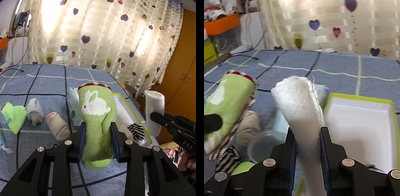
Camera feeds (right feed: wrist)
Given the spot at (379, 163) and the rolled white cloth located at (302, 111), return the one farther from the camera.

spot at (379, 163)

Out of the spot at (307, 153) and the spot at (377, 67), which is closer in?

spot at (307, 153)

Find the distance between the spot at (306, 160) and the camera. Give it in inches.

4.6

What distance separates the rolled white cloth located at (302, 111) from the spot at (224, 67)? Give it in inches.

26.1

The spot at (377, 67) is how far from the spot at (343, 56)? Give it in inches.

5.8

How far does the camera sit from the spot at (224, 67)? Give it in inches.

25.5

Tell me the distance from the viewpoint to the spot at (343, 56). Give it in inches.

23.7

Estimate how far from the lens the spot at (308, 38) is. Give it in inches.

26.0

